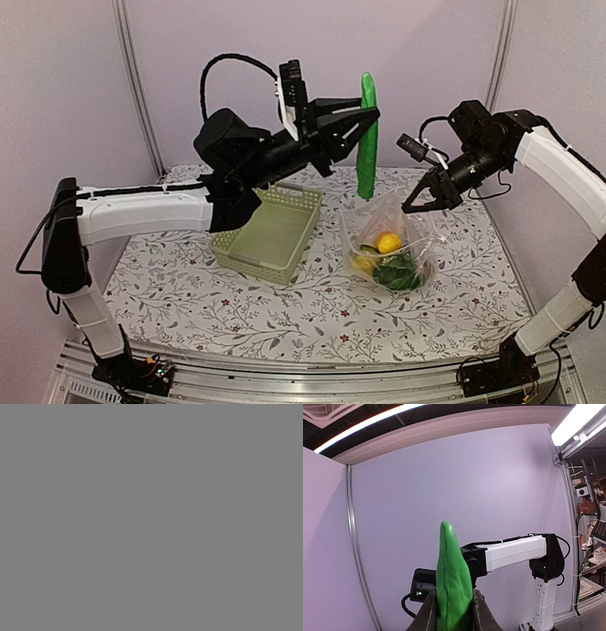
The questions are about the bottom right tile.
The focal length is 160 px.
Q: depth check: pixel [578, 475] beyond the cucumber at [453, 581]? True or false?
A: true
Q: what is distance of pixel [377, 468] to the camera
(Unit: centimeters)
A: Maybe 72.2 cm.
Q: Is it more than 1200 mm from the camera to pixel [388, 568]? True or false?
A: false
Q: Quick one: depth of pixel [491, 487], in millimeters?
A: About 641 mm from the camera.
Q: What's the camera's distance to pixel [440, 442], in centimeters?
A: 68.0 cm or so.
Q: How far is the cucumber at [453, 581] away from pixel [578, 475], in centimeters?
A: I'd say 74.5 cm.
